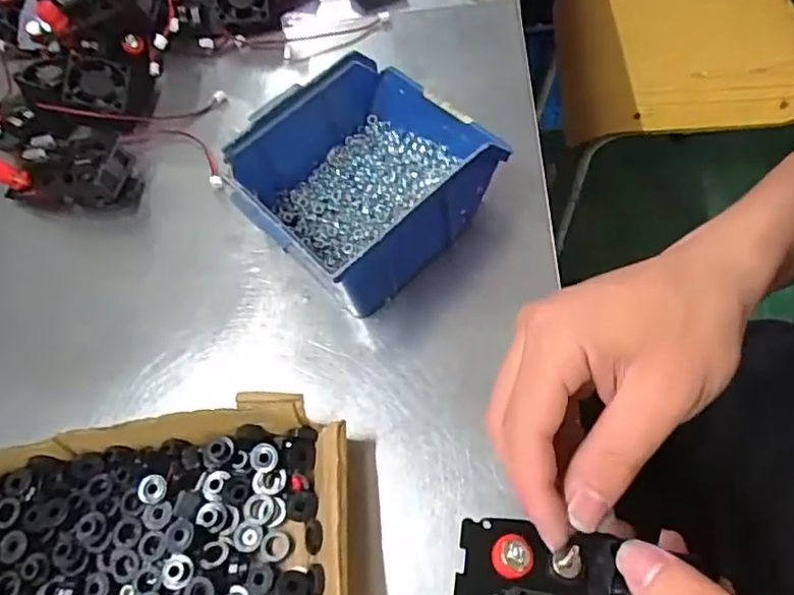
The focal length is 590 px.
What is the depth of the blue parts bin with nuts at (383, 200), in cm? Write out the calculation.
Edge pixels: (282, 95), (448, 248)
Physical span ≈ 14.2 cm
Apparent span = √((448 - 282)² + (248 - 95)²) = 226 px
Depth = focal length · physical span / apparent span = 590 · 14.2 / 226 = 37.1 cm
